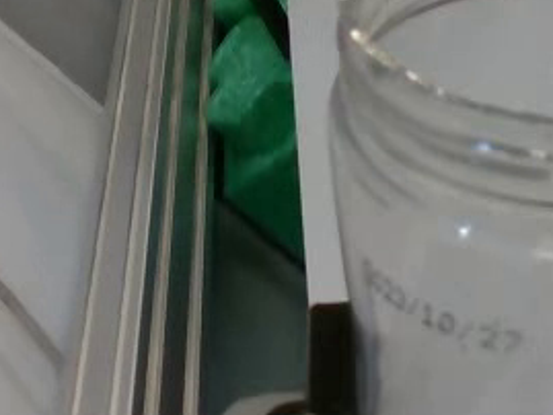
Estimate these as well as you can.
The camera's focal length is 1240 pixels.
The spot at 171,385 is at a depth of 0.663 meters.
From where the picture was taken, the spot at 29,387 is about 0.695 meters away.
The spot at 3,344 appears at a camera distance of 0.700 meters.
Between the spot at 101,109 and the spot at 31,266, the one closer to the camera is the spot at 31,266.
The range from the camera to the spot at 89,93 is 0.926 meters.
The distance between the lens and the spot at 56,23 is 0.949 meters.
